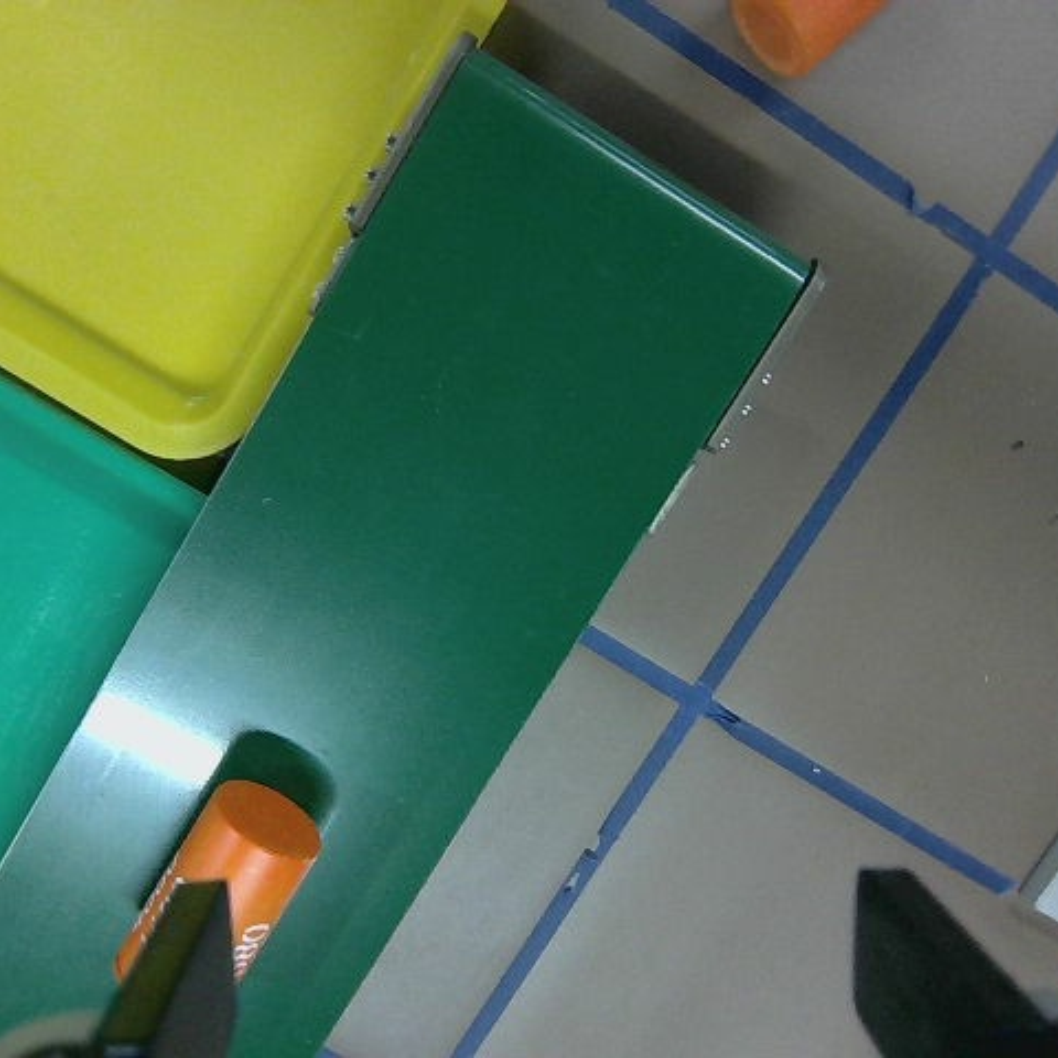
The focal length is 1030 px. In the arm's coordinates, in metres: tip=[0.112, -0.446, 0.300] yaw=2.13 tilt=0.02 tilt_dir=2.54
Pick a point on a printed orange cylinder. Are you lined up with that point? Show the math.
Printed orange cylinder: at (252, 838)
Where the gripper would land: (485, 615)
Offset right in the image: about -0.088 m
Offset up in the image: about -0.076 m
Image right, in the arm's axes = (cos(yaw), sin(yaw)) = (cos(2.13), sin(2.13)) = (-0.531, 0.848)
Image up, in the arm's axes = (-sin(yaw), cos(yaw)) = (-0.848, -0.531)
Move = offset right * image right + offset up * image up = -0.088 * (-0.531, 0.848) + (-0.076) * (-0.848, -0.531) = (0.111, -0.034) m
Goal = tip + move = (0.112, -0.446) + (0.111, -0.034) = (0.223, -0.480) m
Distance to move = sqrt(0.111^2 + (-0.034)^2) = 0.116 m
Lined up (within 0.02 m)? 0.116 >= 0.02, so no
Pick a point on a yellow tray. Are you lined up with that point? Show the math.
Yellow tray: at (100, 188)
Where the gripper would land: (485, 615)
Offset right in the image: about -0.157 m
Offset up in the image: about 0.175 m
Image right, in the arm's axes = (cos(yaw), sin(yaw)) = (cos(2.13), sin(2.13)) = (-0.531, 0.848)
Image up, in the arm's axes = (-sin(yaw), cos(yaw)) = (-0.848, -0.531)
Move = offset right * image right + offset up * image up = -0.157 * (-0.531, 0.848) + 0.175 * (-0.848, -0.531) = (-0.065, -0.226) m
Goal = tip + move = (0.112, -0.446) + (-0.065, -0.226) = (0.047, -0.672) m
Distance to move = sqrt((-0.065)^2 + (-0.226)^2) = 0.235 m
Lined up (within 0.02 m)? 0.235 >= 0.02, so no
